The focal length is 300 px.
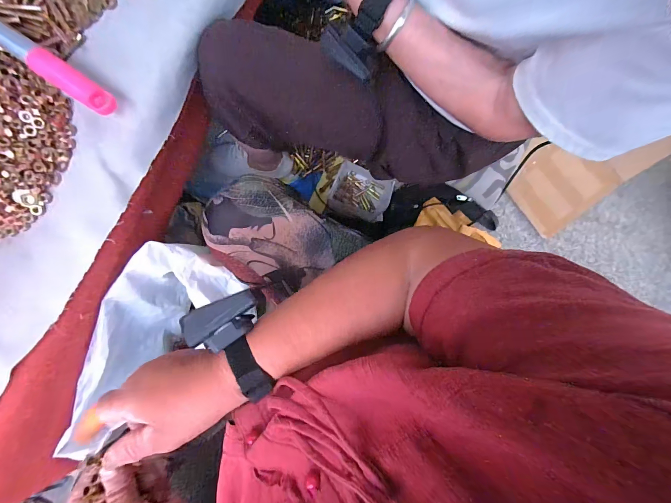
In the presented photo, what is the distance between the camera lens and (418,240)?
0.27 m

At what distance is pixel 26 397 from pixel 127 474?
0.21 meters

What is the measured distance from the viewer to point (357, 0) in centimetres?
29.8

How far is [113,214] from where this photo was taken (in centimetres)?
36.8

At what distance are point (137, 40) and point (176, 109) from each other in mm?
85

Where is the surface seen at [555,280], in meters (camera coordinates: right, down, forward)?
(0.147, 0.019, 0.199)

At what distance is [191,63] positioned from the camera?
398 mm

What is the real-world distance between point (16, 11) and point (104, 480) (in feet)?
1.74

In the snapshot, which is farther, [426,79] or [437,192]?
[437,192]

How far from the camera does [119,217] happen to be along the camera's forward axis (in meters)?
0.38

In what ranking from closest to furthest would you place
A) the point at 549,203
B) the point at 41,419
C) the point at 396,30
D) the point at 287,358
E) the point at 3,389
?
the point at 287,358 < the point at 396,30 < the point at 3,389 < the point at 41,419 < the point at 549,203

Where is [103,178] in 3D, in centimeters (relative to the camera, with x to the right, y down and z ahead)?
(-28.3, -8.9, 36.5)

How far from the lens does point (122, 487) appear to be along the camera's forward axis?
290 millimetres

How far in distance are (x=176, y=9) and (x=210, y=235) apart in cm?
28.8

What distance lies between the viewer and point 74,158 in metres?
0.36

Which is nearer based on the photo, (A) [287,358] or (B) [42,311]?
(A) [287,358]

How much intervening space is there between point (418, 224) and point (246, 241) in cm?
43.4

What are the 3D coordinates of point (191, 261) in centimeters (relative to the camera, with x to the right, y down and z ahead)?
(-21.5, 1.4, 44.5)

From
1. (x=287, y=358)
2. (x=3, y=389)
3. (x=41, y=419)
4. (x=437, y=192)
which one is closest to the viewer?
(x=287, y=358)

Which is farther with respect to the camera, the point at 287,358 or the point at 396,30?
the point at 396,30

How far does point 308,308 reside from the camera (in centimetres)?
26.7

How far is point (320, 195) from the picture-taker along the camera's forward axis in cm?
85.0

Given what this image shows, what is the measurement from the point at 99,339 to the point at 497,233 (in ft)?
3.03
